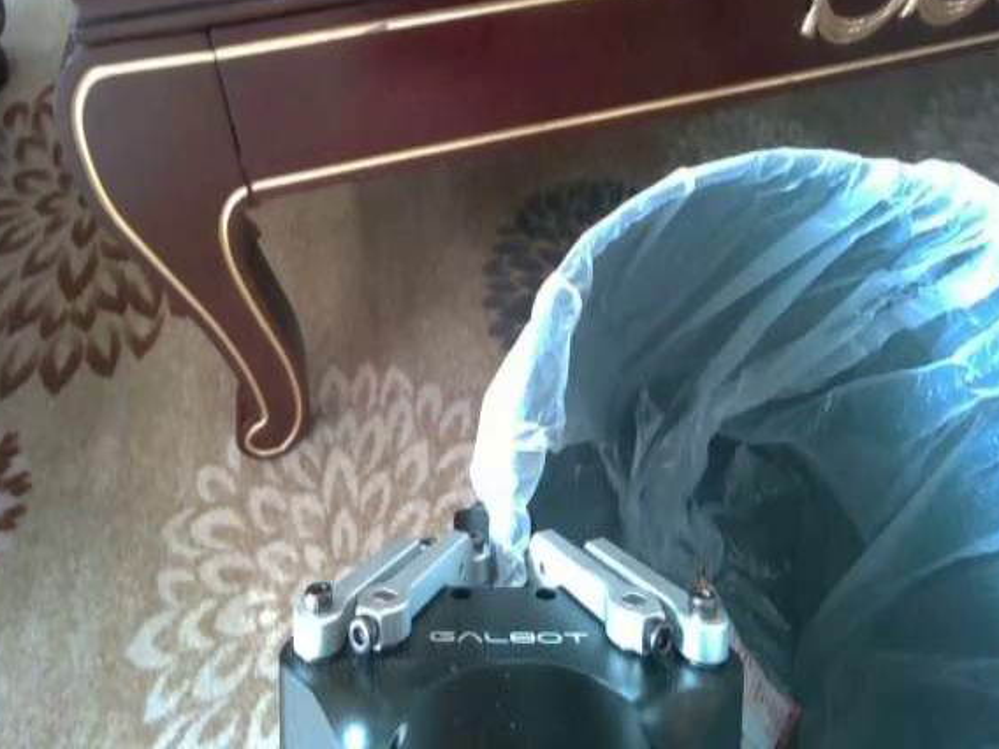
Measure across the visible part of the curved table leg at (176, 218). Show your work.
Physical span ≈ 39.6 cm
Edge pixels: (123, 50), (251, 454)
Span in pixels = √((251 - 123)² + (454 - 50)²) = 424 px
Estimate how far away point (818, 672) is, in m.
0.28
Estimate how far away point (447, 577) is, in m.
0.15
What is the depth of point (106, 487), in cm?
68.5
